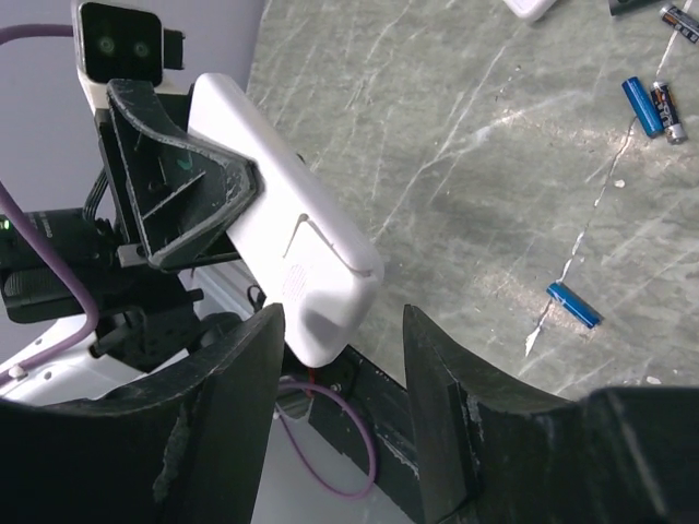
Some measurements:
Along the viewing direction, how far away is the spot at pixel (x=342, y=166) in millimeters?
500 mm.
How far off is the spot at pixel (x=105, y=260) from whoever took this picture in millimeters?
273 mm.
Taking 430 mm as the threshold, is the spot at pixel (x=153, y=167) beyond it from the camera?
No.
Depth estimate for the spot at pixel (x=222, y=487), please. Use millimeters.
82 mm.
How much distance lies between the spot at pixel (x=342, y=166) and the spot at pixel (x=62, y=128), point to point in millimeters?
354 mm.
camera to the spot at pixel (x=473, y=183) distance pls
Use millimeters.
389 mm.
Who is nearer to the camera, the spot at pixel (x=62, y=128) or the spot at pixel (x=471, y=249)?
The spot at pixel (x=471, y=249).
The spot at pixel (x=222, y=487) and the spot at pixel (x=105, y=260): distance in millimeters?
239 mm.
